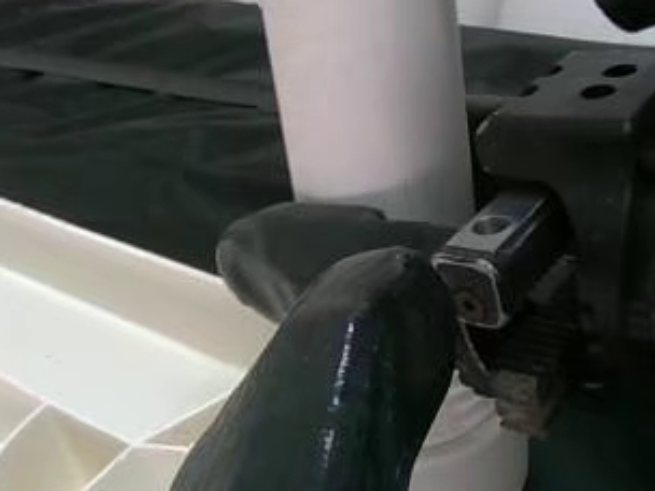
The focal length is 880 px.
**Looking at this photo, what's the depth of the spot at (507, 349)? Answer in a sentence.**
The spot at (507, 349) has a depth from the camera of 14.0 centimeters.

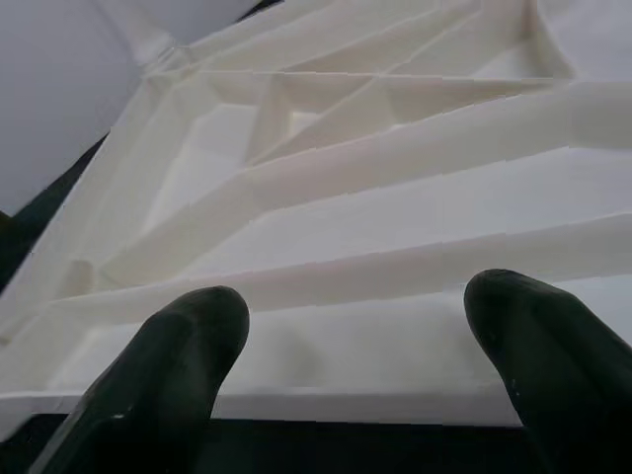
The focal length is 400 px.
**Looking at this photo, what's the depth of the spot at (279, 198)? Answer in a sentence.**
The spot at (279, 198) has a depth from the camera of 20.9 centimeters.

